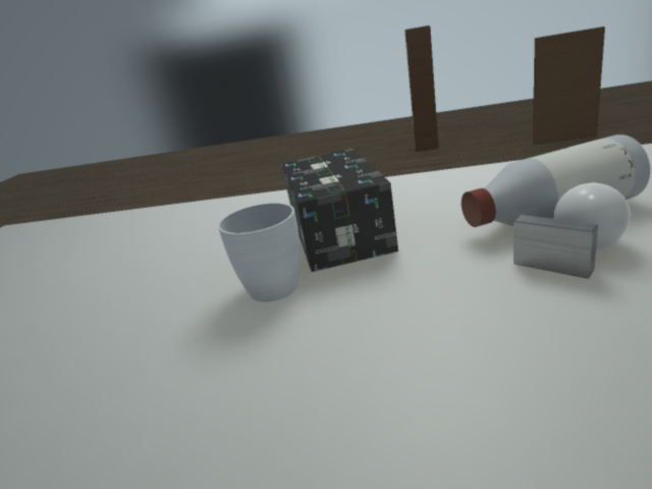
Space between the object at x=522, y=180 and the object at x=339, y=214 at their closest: 0.06 m
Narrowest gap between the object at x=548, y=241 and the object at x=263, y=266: 0.16 m
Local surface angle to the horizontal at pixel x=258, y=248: 88°
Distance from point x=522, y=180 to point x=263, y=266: 0.21 m
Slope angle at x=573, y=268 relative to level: 90°
